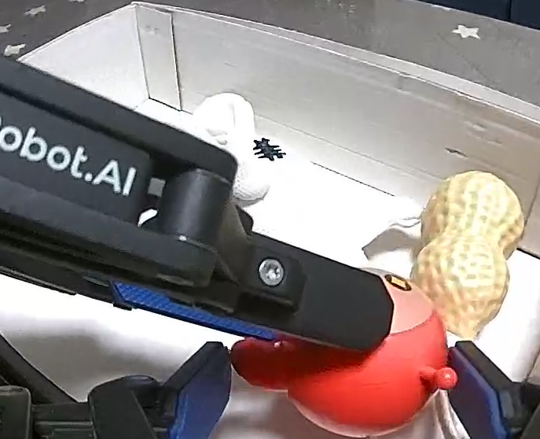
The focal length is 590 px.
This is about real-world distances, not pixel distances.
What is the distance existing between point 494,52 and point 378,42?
8.8 centimetres

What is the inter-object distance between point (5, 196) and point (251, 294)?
58 millimetres

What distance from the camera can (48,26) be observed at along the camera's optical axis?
0.51m

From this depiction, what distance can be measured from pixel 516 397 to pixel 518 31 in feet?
1.36

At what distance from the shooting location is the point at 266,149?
24.1cm

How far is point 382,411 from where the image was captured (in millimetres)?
140

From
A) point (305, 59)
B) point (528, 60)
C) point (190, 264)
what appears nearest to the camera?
point (190, 264)

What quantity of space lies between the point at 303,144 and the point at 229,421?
152mm

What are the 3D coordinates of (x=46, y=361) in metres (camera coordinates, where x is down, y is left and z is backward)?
(0.058, 0.094, -0.225)

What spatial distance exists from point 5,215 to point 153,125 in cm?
2.3

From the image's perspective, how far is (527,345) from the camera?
0.21 metres

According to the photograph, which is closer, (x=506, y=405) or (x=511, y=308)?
(x=506, y=405)

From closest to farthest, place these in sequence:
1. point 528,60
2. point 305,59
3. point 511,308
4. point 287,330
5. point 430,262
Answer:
point 287,330 → point 430,262 → point 511,308 → point 305,59 → point 528,60

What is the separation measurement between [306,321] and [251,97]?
0.20 metres

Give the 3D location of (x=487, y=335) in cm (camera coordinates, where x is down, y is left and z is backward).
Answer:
(4.7, -8.6, -21.7)

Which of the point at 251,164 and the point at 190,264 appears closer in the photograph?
the point at 190,264

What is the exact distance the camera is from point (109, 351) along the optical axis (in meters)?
0.23

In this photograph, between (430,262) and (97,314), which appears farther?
(97,314)

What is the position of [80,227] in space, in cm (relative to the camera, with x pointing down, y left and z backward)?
(0.1, 2.5, -7.3)

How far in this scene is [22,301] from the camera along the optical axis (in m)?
0.25

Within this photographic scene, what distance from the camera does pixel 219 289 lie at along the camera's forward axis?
4.21 inches

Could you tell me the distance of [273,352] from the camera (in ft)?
0.48

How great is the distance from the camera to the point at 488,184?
0.22 metres
